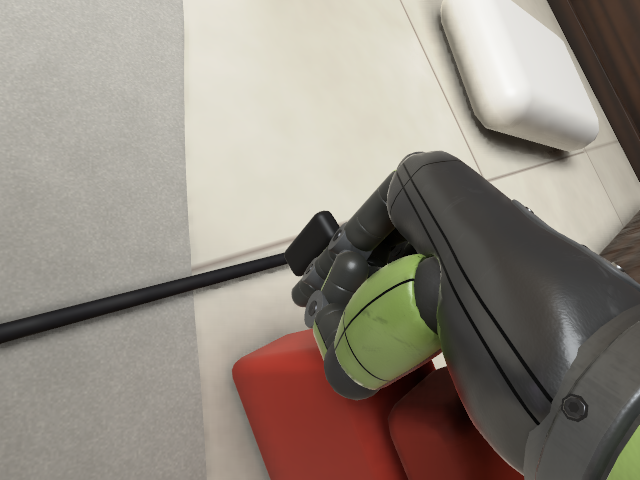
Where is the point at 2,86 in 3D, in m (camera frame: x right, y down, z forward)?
(-0.199, -0.096, 0.226)

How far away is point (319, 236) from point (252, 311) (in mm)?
123

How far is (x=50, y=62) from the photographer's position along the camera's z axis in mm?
246

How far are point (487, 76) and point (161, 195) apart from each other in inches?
20.98

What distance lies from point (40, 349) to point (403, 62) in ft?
1.776

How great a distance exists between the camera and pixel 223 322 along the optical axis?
260 mm

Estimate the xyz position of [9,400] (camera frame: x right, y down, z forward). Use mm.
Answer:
(-158, 82, 184)

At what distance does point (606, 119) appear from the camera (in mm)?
1213

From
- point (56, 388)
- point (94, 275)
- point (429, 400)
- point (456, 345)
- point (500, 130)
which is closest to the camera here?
point (456, 345)

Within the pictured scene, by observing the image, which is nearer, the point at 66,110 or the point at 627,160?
the point at 66,110

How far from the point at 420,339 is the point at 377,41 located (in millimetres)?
517

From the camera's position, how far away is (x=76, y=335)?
0.208 metres

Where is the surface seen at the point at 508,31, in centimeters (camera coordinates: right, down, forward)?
(30.1, -33.3, 57.6)

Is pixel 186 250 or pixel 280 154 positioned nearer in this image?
pixel 186 250

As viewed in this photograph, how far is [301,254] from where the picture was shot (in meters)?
0.194

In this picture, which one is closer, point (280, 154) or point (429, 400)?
point (429, 400)

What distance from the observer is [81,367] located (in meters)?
0.205

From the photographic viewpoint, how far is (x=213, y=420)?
9.29 inches

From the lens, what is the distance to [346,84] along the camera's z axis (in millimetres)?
435

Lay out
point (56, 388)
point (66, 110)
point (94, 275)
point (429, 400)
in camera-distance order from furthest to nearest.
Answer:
point (66, 110)
point (94, 275)
point (56, 388)
point (429, 400)

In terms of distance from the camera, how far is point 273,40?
15.17 inches

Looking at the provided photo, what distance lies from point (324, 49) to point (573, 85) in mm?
572

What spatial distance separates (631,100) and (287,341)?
1542mm
